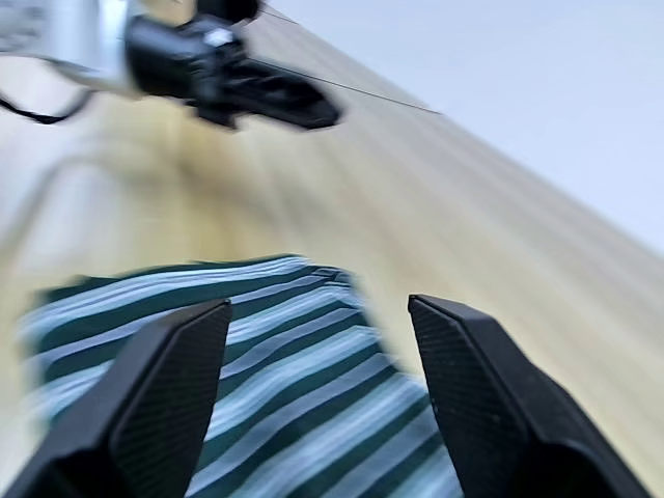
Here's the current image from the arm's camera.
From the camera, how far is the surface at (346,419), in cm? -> Maybe 16.9cm.
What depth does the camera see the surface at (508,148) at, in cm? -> 63.8cm.
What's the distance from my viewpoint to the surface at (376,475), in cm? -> 15.5cm or so.
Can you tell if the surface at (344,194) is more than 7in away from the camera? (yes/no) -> yes
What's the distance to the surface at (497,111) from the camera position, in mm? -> It's 633mm away.
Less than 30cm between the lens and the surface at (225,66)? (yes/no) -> yes
